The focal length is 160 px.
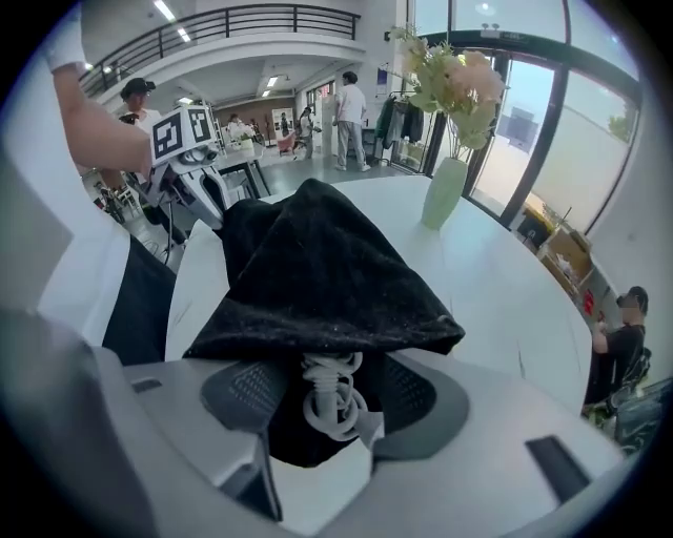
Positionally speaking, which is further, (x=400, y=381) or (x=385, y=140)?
(x=385, y=140)

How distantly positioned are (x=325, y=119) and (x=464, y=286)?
4.887m

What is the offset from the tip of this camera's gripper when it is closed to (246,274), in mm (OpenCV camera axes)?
(-58, -45, 5)

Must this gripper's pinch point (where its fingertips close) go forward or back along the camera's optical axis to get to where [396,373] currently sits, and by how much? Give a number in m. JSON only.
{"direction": "back", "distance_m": 0.044}

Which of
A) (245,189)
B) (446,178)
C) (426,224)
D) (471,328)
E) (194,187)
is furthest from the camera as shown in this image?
(245,189)

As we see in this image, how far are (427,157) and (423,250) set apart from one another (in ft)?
10.608

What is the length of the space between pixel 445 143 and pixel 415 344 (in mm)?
3347

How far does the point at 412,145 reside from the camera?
257.0cm

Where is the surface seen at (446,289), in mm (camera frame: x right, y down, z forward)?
(150, 34, 184)

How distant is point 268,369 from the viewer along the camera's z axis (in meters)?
0.070

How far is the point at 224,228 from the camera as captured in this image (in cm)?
21.8

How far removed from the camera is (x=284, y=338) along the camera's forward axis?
2.91 inches

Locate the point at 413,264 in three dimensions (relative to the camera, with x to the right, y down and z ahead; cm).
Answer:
(11.5, 0.0, 21.3)

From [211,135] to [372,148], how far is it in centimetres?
379.1

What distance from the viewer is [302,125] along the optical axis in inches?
131.58

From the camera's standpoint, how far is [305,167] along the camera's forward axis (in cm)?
296.4

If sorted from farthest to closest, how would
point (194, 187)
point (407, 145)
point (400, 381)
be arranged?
point (407, 145)
point (194, 187)
point (400, 381)

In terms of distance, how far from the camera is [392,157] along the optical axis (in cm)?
303.4

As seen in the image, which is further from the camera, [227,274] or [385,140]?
[385,140]

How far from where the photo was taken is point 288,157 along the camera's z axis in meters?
3.409

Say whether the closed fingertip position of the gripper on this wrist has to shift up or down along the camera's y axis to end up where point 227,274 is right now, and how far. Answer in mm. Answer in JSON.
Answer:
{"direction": "up", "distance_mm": 40}

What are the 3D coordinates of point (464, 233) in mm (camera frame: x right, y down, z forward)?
(265, -62, 267)

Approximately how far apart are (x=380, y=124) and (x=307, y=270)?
11.517 feet

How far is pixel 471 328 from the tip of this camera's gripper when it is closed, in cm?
17.9

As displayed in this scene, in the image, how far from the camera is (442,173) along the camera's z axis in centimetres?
20.7

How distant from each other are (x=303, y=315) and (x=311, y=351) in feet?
0.086

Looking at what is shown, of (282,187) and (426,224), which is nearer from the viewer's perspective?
(426,224)
